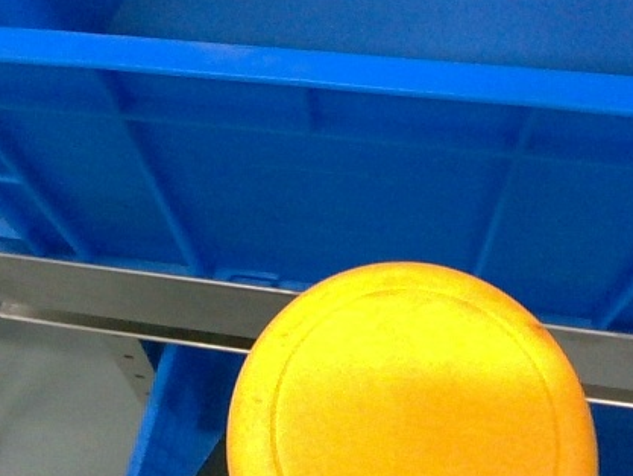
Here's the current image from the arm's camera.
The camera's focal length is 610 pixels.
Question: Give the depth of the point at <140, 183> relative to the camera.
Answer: 25.0 cm

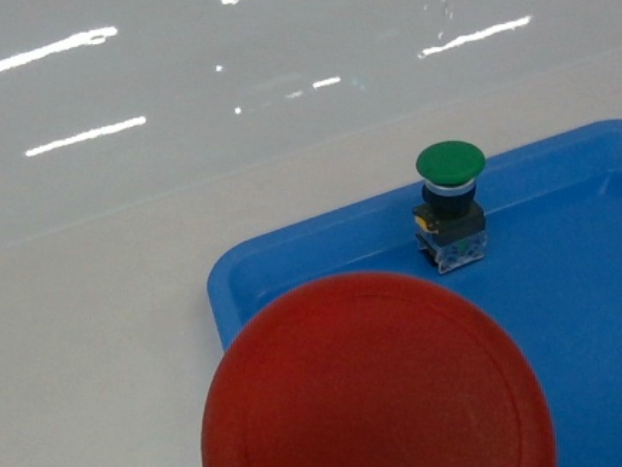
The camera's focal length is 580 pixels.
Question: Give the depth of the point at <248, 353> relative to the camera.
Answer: 6.5 cm

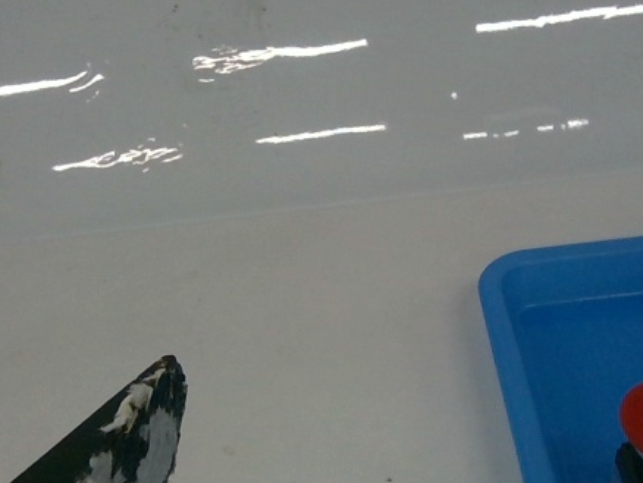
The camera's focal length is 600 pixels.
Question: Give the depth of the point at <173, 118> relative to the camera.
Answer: 54.2 cm

